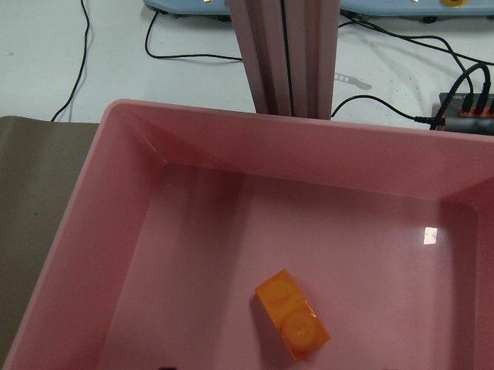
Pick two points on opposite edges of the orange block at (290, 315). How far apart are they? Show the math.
Physical span: about 3.0 cm
Edge pixels: (275, 326), (308, 303)
Apparent span = sqrt((308 - 275)^2 + (326 - 303)^2) = 40 px
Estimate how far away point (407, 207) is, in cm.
31.9
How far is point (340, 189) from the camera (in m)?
0.335
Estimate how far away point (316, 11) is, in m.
0.197
